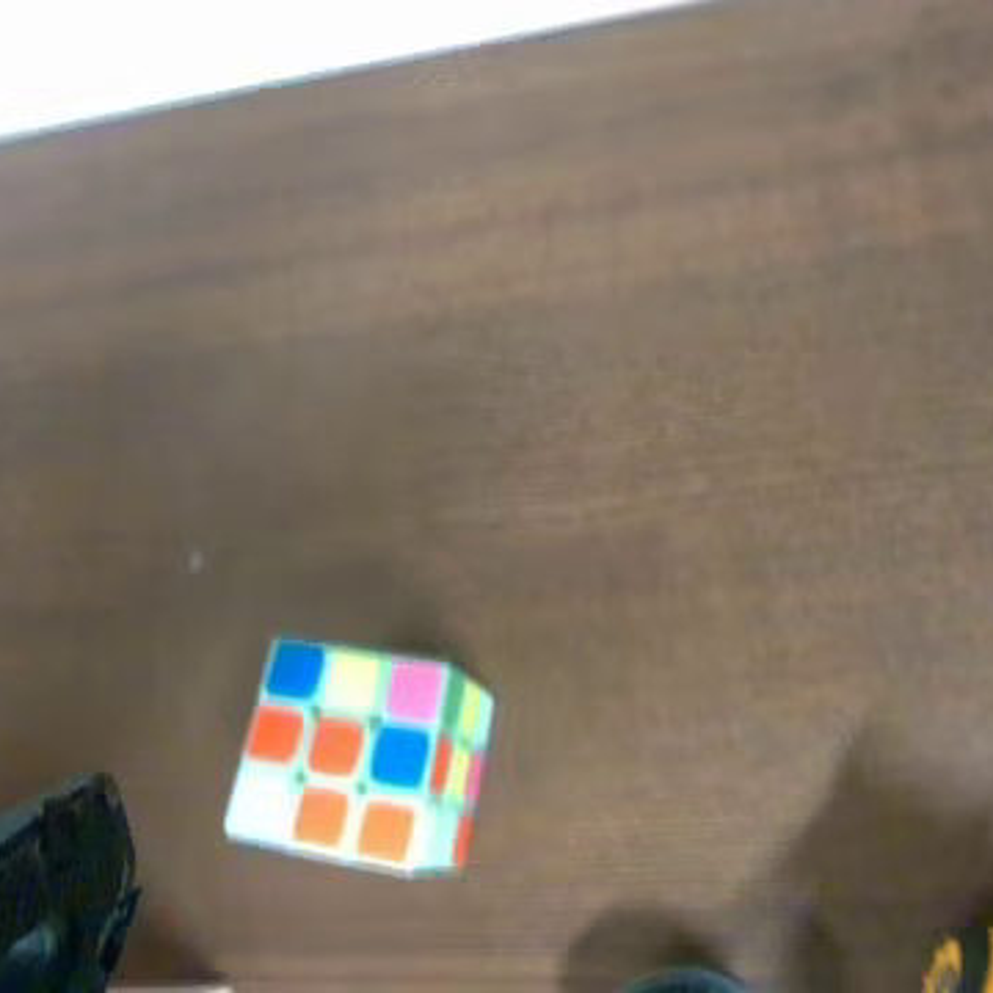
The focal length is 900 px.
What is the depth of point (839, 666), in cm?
29.2
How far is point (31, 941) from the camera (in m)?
0.082
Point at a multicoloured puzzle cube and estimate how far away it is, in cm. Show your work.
Pixel: (368, 726)
Edges: (341, 860), (383, 655)
Apparent size = √((383 − 341)² + (860 − 655)²) = 209 px
True size ≈ 5.6 cm
Distance = focal length × true size ÷ apparent size = 900 × 5.6 ÷ 209 = 24.1 cm
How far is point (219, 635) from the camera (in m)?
0.332
